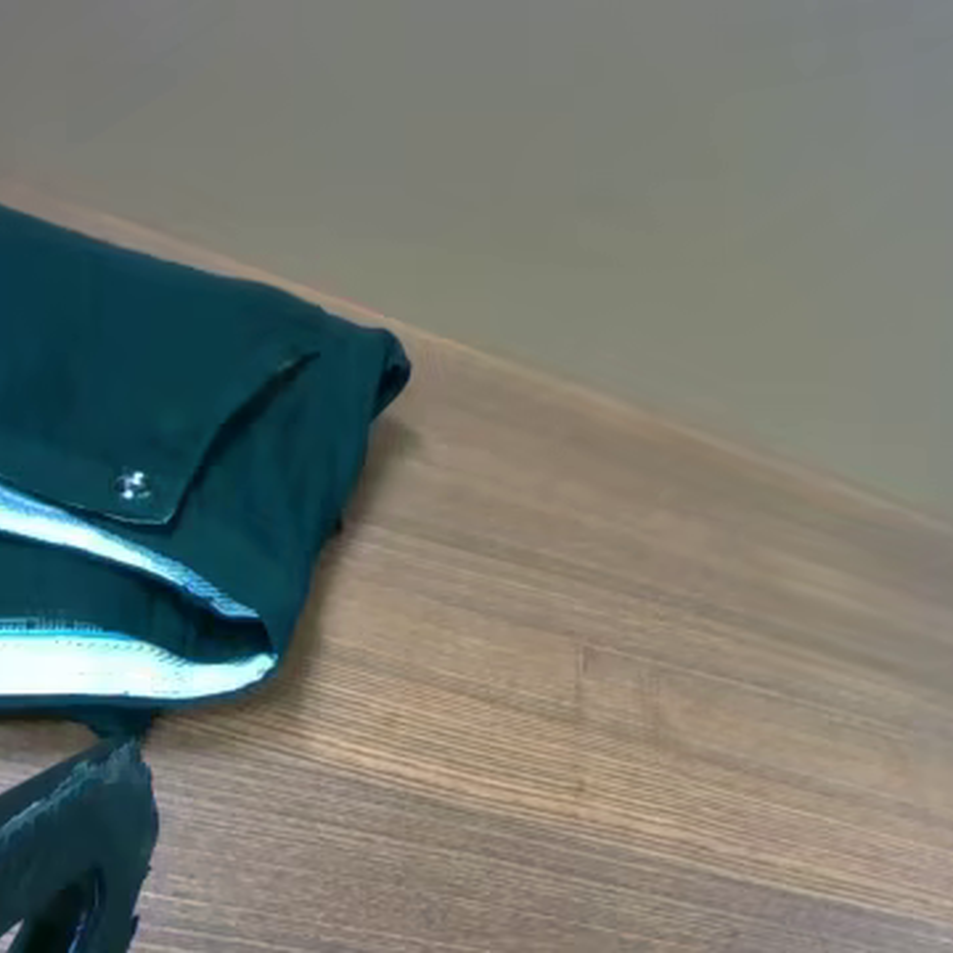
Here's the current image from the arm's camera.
How far back from the lens is the metal button at (131, 485)? Measure in cm. A rough figure will do.
~30 cm.

Measure the sideways offset of the metal button at (131, 485) from the jaws. Measure in cm. A rough figure will do.
Left 15 cm.

